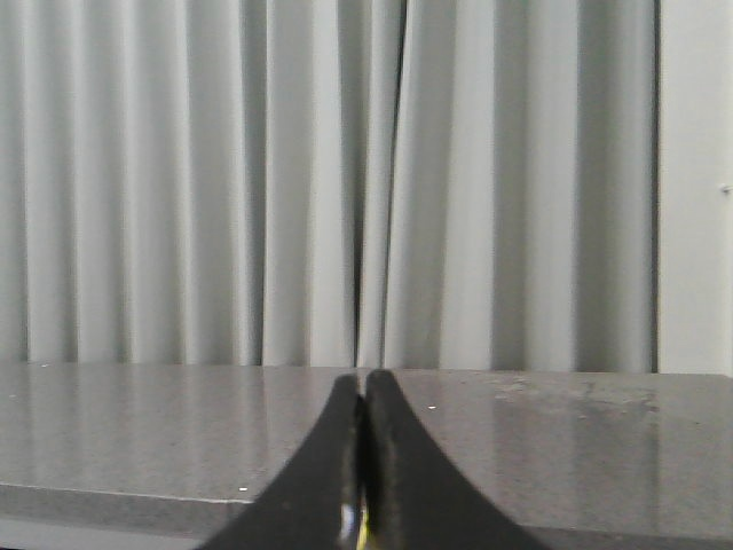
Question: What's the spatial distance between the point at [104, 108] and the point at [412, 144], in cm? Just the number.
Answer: 77

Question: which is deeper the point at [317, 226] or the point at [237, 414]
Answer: point at [317, 226]

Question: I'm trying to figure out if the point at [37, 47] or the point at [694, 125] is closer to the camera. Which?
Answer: point at [694, 125]

